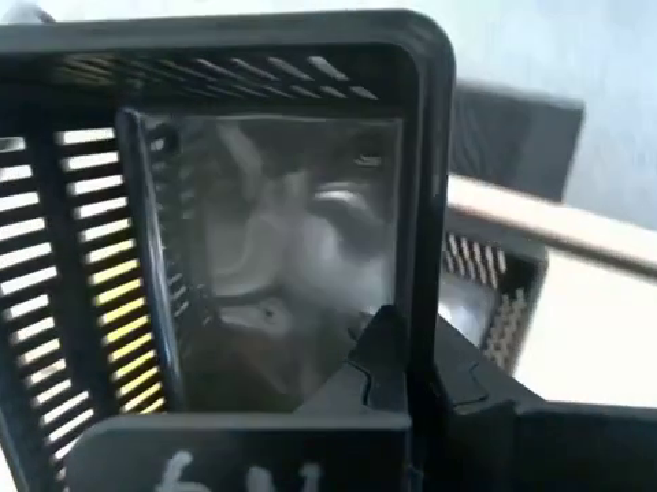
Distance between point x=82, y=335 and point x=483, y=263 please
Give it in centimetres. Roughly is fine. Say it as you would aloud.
twenty-two centimetres

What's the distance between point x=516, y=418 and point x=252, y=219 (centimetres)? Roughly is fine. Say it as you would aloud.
eleven centimetres

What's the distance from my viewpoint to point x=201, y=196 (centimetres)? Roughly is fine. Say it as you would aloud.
fifteen centimetres

